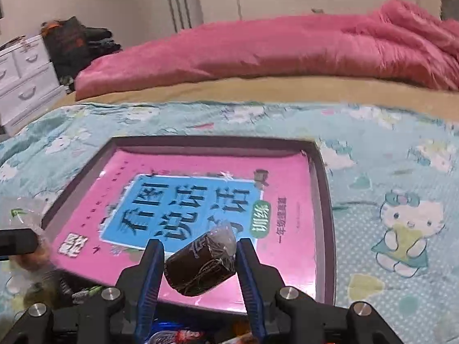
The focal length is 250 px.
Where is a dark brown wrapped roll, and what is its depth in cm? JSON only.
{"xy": [202, 261], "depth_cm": 11.4}
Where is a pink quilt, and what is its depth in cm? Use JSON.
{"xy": [285, 51], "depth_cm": 55.3}
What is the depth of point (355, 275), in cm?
18.2
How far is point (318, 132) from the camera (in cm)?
35.3
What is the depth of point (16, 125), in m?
1.12
